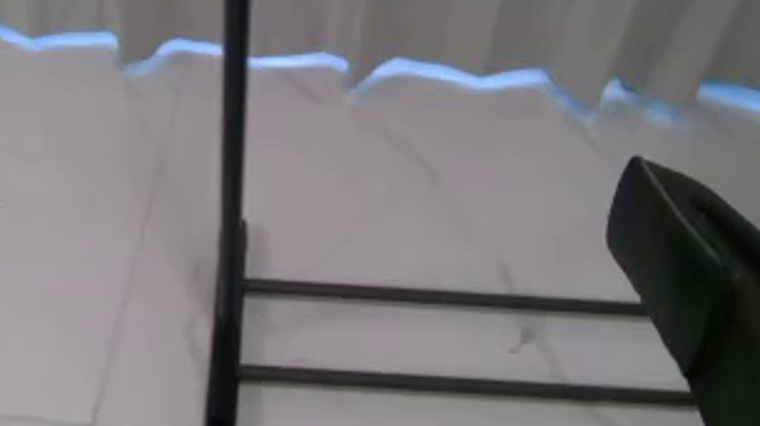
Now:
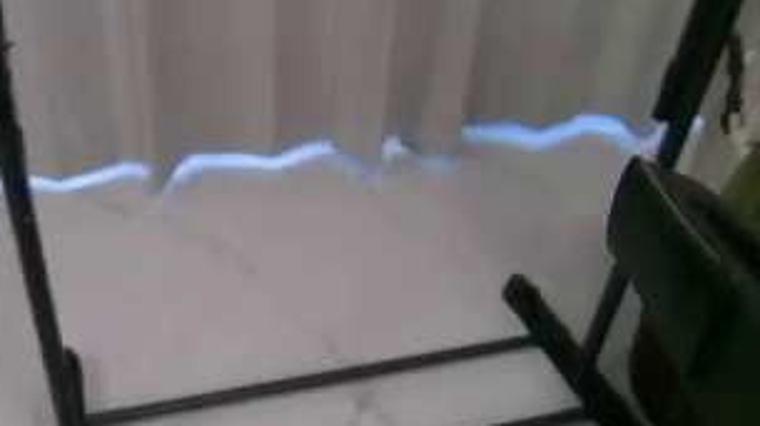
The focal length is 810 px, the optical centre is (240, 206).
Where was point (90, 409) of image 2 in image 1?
[249, 274]
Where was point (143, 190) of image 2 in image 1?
[339, 82]
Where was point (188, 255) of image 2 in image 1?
[371, 154]
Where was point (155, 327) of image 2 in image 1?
[326, 215]
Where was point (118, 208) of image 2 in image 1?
[311, 94]
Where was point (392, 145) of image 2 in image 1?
[613, 89]
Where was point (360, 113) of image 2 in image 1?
[587, 49]
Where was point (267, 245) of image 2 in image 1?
[456, 161]
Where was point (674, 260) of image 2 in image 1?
on the gripper
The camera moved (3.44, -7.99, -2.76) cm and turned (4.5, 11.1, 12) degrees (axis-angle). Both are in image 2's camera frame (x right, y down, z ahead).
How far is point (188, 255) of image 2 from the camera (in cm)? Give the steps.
Same point in image 1: (371, 154)
Lens distortion: small
Corrected for the turn = (371, 154) rotated by (-4.5, -11.1, -12) degrees = (207, 208)
Shift in y = 208 − 255 = -47 px
Pixels from centre = 208 − 206 = 2 px
Depth = (focal length × move down − pixels from centre × move ahead) ÷ shift = (810 × (-7.99) − 2 × (-2.76)) ÷ (-47) = (-6471.9 − (-5.52)) ÷ (-47) = -6466.38 ÷ (-47) = 137.6 cm
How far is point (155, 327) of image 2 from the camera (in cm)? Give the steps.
Same point in image 1: (326, 215)
Lens distortion: small
Corrected for the turn = (326, 215) rotated by (-4.5, -11.1, -12) degrees = (176, 277)
Shift in y = 277 − 327 = -50 px
Pixels from centre = 277 − 206 = 71 px
Depth = (focal length × move down − pixels from centre × move ahead) ÷ shift = (810 × (-7.99) − 71 × (-2.76)) ÷ (-50) = (-6471.9 − (-195.96)) ÷ (-50) = -6275.94 ÷ (-50) = 125.5 cm
